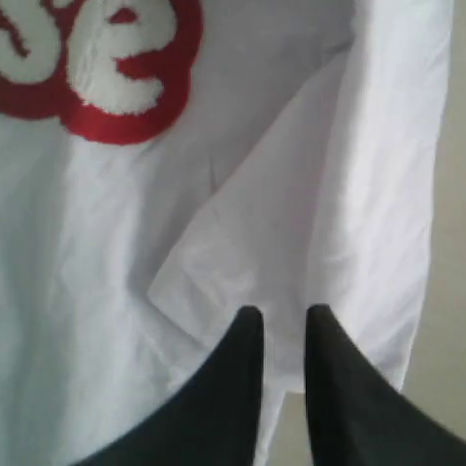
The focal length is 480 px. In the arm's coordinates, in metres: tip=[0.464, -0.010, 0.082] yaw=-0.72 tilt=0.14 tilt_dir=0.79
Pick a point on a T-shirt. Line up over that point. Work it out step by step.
T-shirt: at (194, 159)
Where the gripper would land: (283, 248)
Error right in the image ≈ -0.037 m
Error up in the image ≈ 0.036 m
Image right, in the arm's axes = (cos(yaw), sin(yaw)) = (cos(-0.72), sin(-0.72)) = (0.752, -0.659)
Image up, in the arm's axes = (-sin(yaw), cos(yaw)) = (0.659, 0.752)
Move = error right * image right + error up * image up = -0.037 * (0.752, -0.659) + 0.036 * (0.659, 0.752) = (-0.004, 0.051) m
Goal = tip + move = (0.464, -0.010) + (-0.004, 0.051) = (0.460, 0.041) m
Distance to move = sqrt((-0.004)^2 + 0.051^2) = 0.051 m
Lined up before the move (within 0.02 m)? 0.051 >= 0.02, so no
